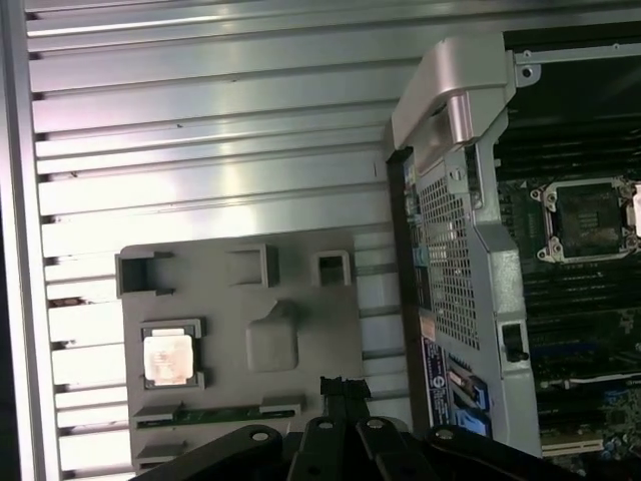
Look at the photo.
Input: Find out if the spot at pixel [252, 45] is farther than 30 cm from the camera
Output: yes
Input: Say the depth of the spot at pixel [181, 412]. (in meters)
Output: 0.356 m
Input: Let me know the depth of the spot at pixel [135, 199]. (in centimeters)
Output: 37.4 cm
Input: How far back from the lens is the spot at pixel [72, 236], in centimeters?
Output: 37.2 cm
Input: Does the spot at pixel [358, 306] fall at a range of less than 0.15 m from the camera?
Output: no
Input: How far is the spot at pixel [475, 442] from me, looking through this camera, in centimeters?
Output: 10.5 cm
